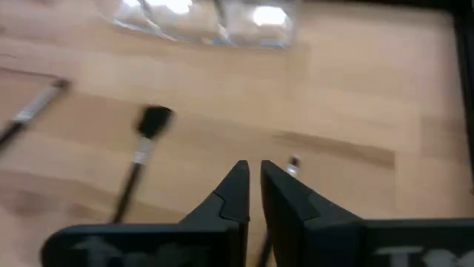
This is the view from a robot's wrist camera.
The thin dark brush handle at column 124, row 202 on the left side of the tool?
yes
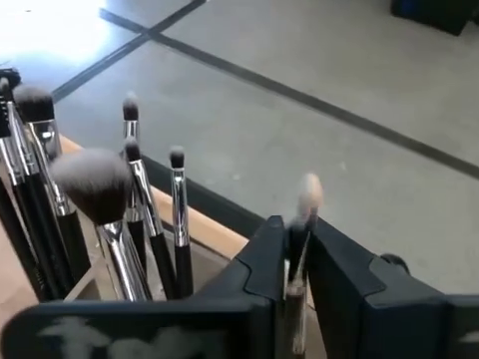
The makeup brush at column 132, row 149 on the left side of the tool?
yes
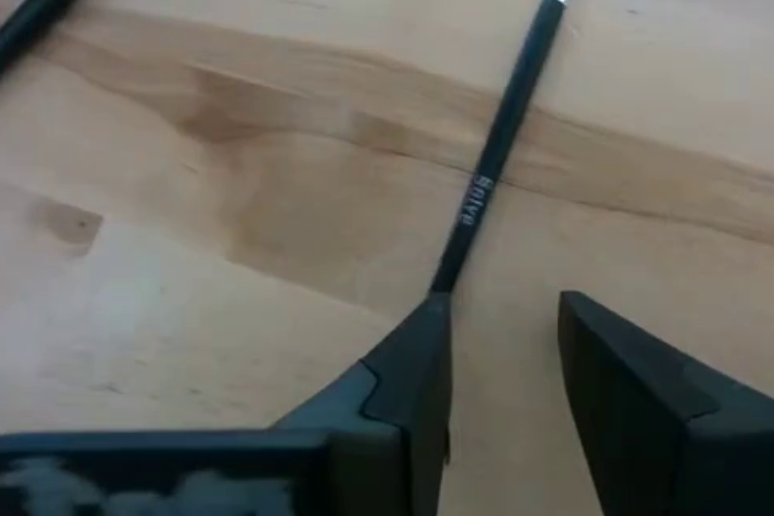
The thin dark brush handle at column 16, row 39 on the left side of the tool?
yes
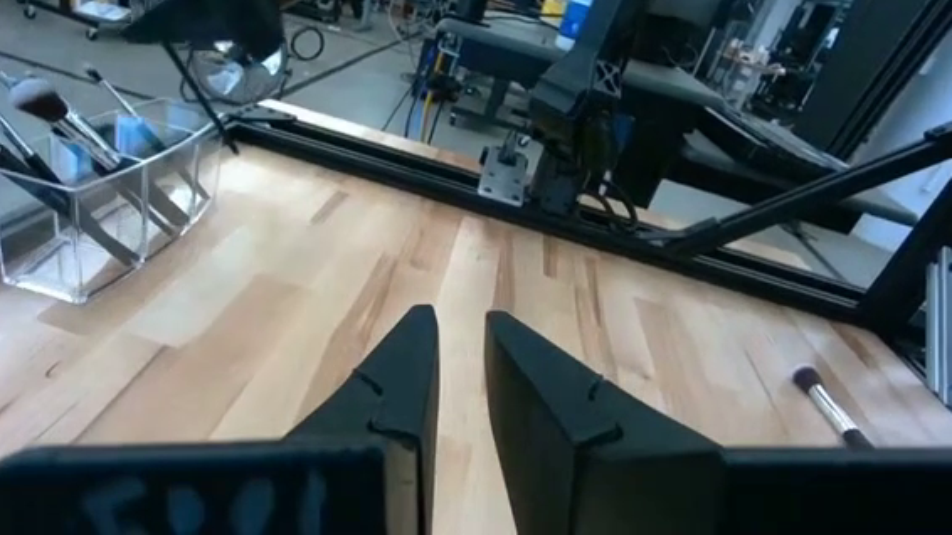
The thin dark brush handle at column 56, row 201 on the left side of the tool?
yes
